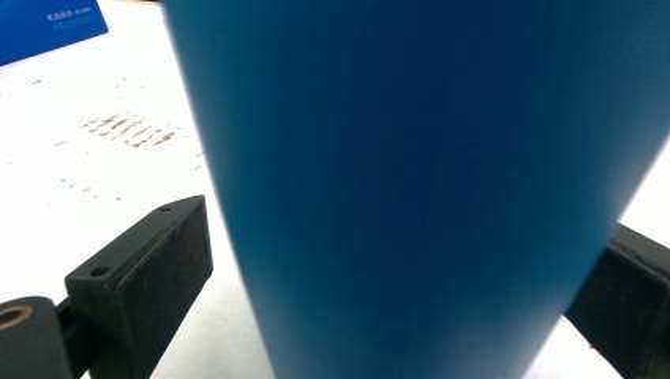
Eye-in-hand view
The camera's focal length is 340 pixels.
which is nearer, the point at x=98, y=237 or the point at x=87, y=183
Looks like the point at x=98, y=237.

Is it the case that the point at x=198, y=221 is closer to the camera than the point at x=236, y=333? Yes or no?
yes

The point at x=179, y=356 vs the point at x=139, y=212, which is nearer the lens?
The point at x=179, y=356.

Along the viewing direction, how far away is the point at x=602, y=316?
Roughly 2.8 in from the viewpoint.

The point at x=139, y=212 from the point at x=198, y=221, distance?
4.0 in

How far from the point at x=236, y=333 is the point at x=602, y=316?
Looks like 4.1 in.

